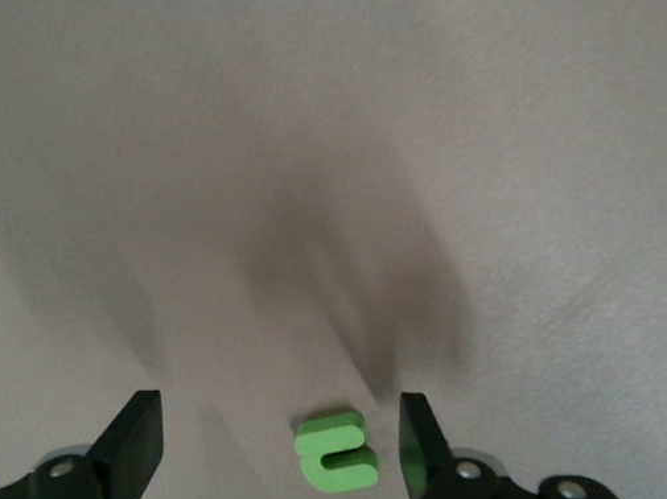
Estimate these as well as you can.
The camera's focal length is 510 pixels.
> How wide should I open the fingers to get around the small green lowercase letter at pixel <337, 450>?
23mm
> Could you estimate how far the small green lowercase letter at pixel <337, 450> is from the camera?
175mm
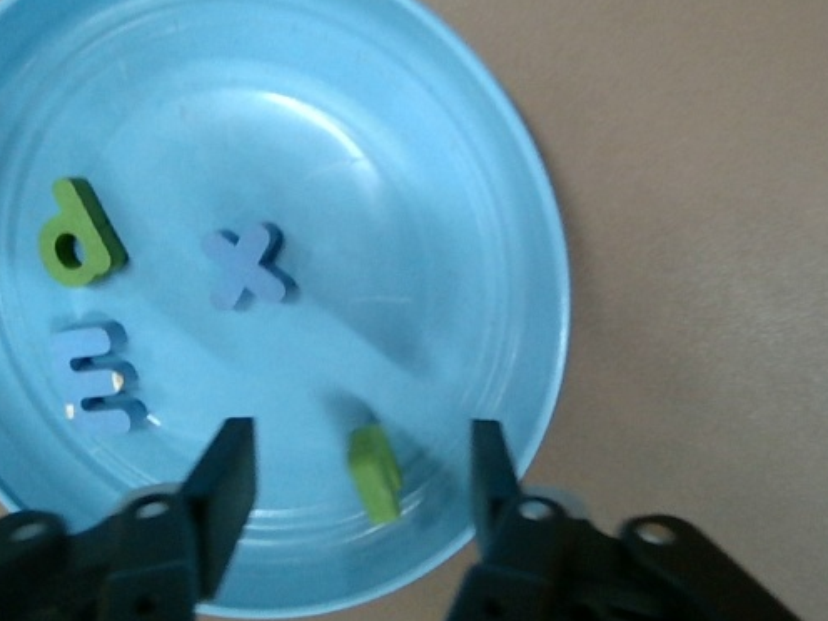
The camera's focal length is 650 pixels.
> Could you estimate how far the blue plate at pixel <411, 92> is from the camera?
178mm
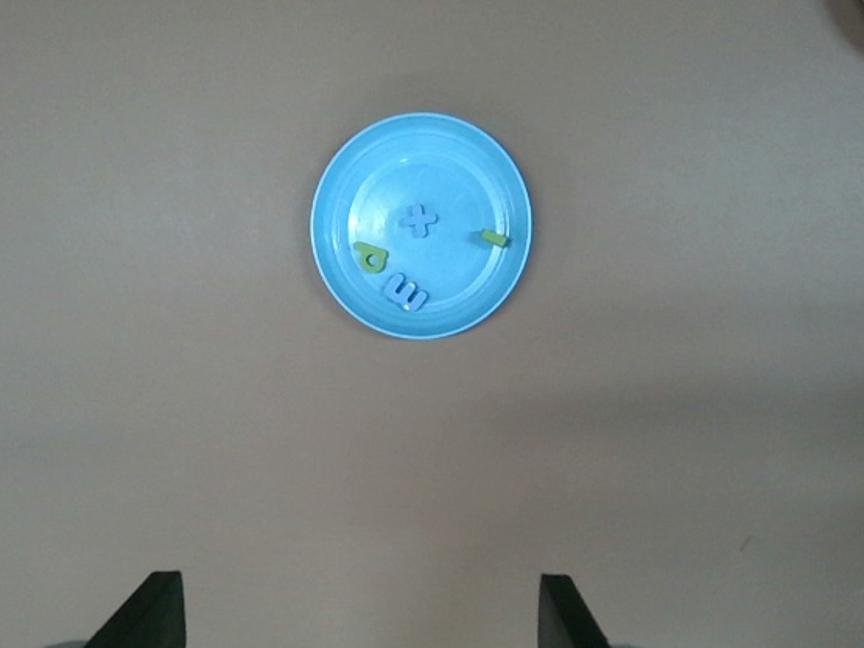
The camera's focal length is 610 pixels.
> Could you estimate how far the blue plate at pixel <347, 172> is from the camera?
551mm
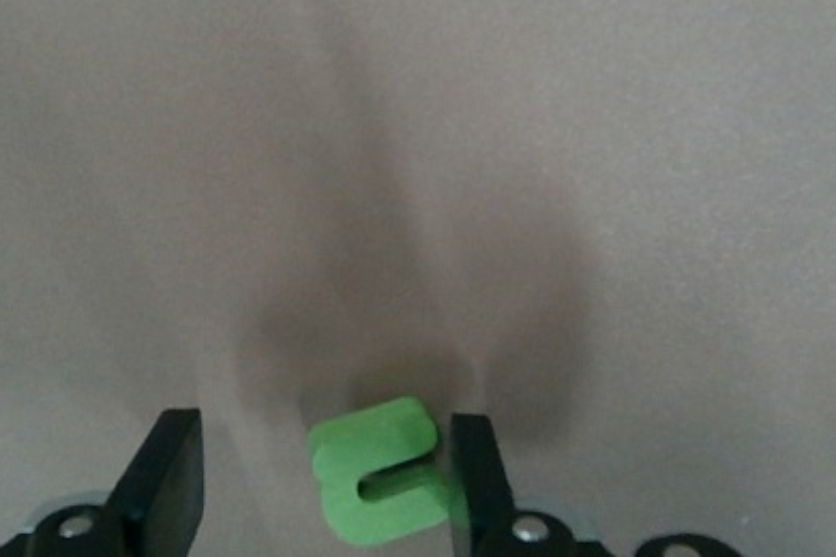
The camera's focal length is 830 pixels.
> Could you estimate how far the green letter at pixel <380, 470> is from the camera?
156mm
